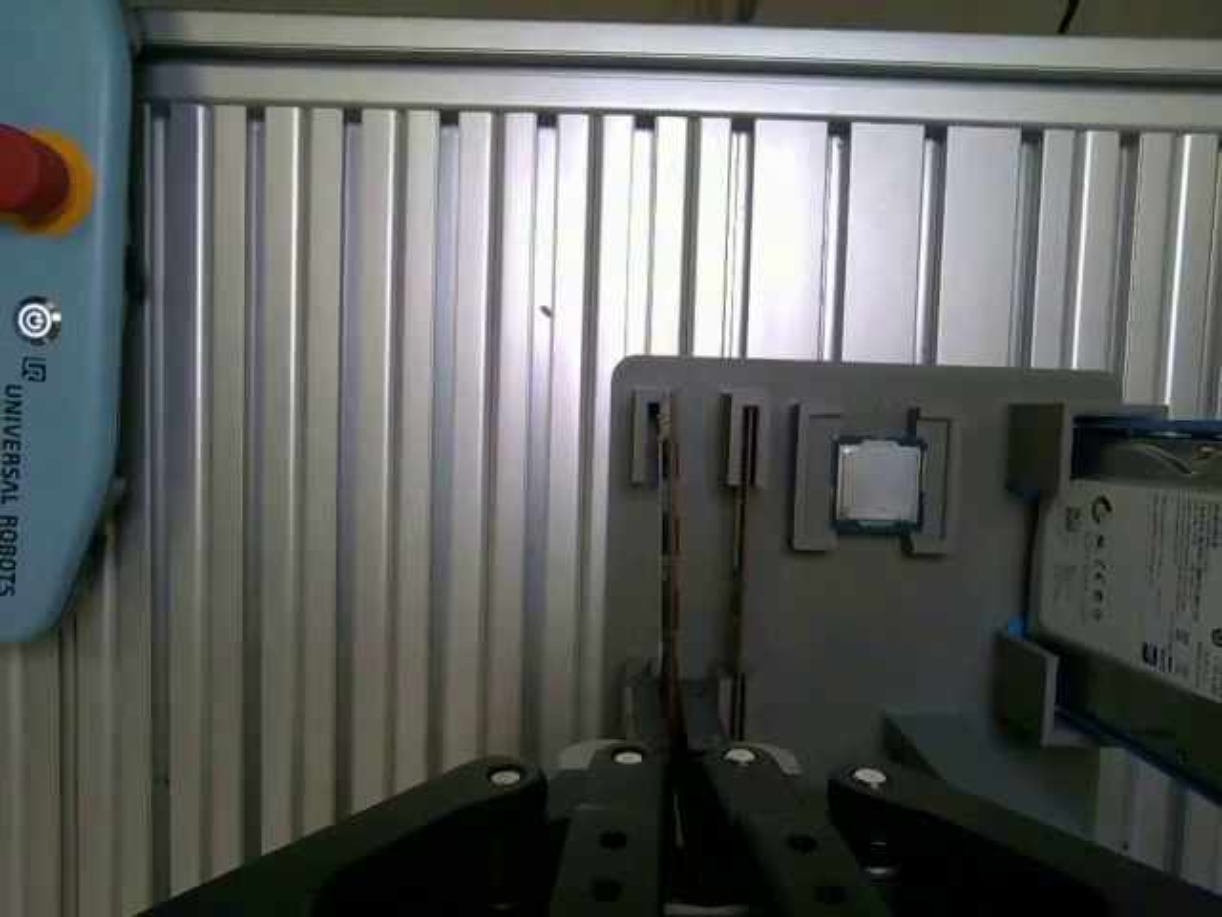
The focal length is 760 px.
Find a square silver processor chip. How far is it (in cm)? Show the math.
Location: (875, 469)
Edge pixels: (877, 528), (880, 440)
Size in pixels = sqrt((880 - 877)^2 + (528 - 440)^2) = 88 px
Real size: about 3.4 cm
Distance from the camera = focal length * real size / size in pixels = 760 * 3.4 / 88 = 29.4 cm
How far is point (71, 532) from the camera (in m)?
0.281
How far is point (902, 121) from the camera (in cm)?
30.4
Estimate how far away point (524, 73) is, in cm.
30.4
